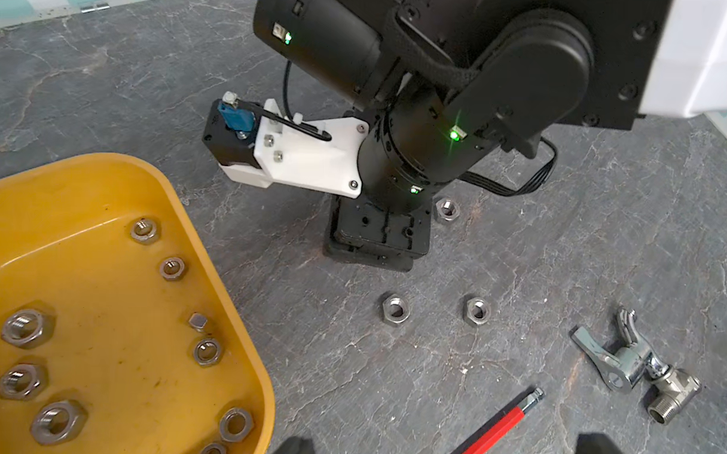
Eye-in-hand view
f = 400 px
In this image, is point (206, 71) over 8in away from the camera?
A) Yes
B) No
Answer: A
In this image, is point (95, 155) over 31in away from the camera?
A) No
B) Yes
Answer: A
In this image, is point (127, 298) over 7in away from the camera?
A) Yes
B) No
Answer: A
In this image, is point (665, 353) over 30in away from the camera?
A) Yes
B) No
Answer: B
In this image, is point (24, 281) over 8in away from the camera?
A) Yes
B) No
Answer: A
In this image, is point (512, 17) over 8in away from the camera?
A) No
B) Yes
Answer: A
